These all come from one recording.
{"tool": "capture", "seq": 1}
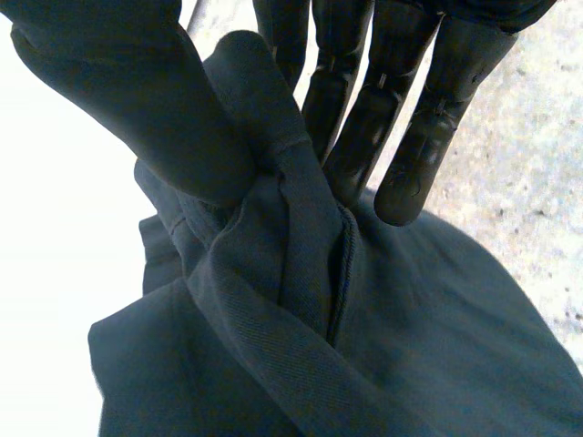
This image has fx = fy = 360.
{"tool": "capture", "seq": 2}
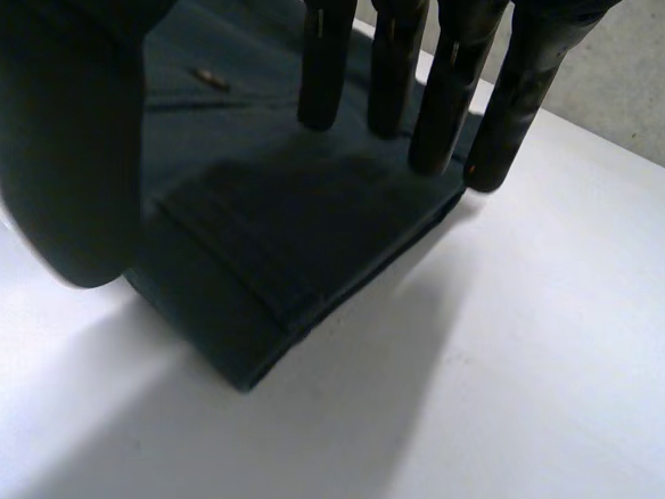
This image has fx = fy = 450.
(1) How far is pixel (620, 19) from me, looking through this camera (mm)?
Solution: 535 mm
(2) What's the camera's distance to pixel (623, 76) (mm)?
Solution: 556 mm
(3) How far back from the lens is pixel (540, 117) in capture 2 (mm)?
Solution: 565 mm
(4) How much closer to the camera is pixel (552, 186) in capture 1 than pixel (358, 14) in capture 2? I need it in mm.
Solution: 261 mm
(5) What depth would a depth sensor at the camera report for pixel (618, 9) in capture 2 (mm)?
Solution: 531 mm
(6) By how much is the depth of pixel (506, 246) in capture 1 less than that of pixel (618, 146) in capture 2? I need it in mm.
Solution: 145 mm
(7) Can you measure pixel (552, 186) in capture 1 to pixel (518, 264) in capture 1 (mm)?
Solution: 97 mm
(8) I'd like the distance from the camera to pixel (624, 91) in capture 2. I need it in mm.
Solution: 561 mm
